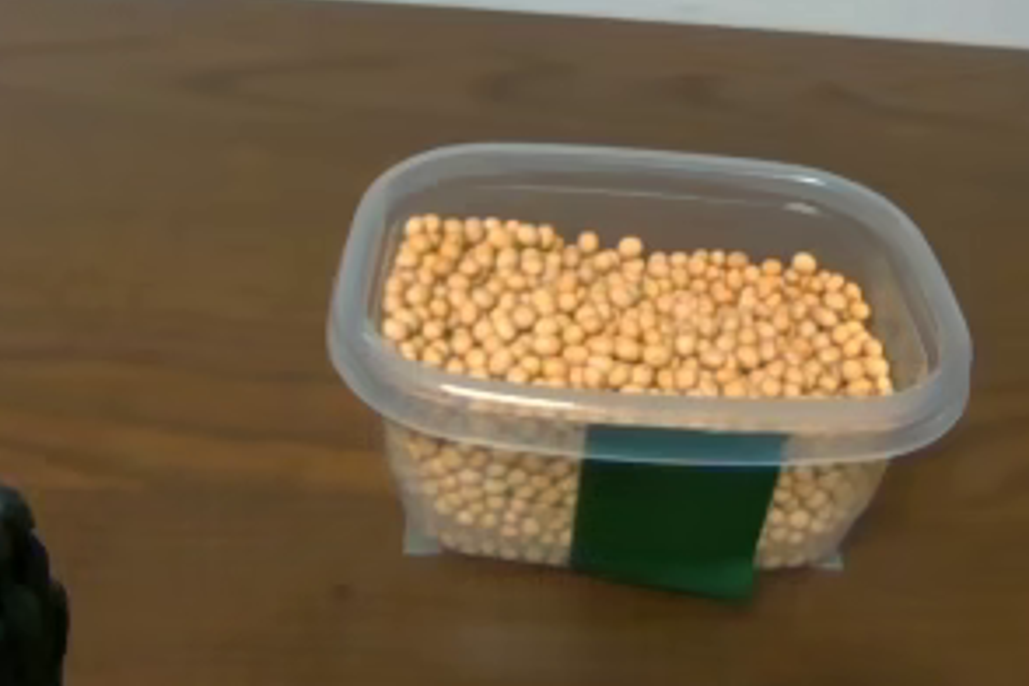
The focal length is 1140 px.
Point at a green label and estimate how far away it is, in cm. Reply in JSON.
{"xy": [670, 519], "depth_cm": 27.8}
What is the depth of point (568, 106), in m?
0.530
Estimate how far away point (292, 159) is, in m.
0.470
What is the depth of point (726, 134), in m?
0.524
